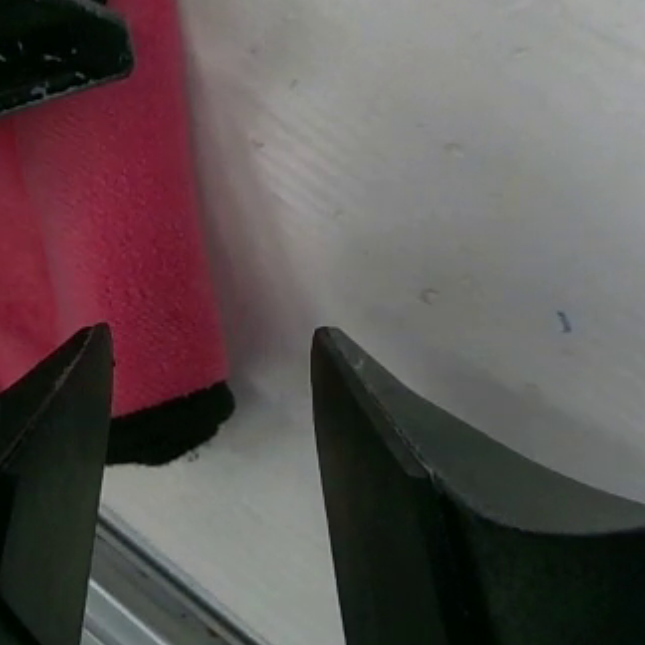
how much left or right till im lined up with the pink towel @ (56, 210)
3.9cm to the left.
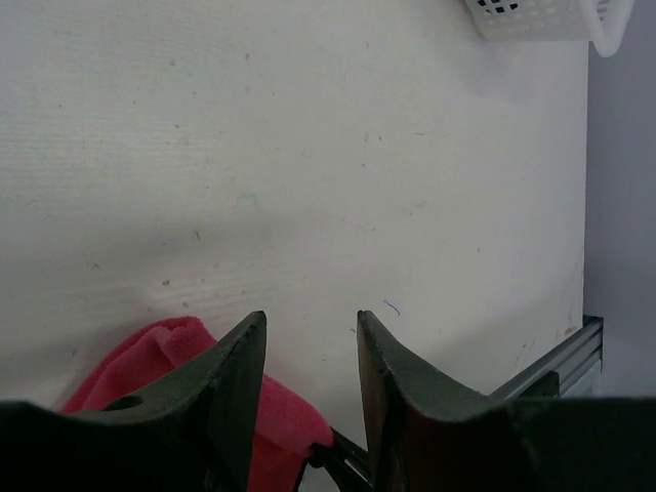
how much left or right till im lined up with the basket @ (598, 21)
20.3cm to the right.
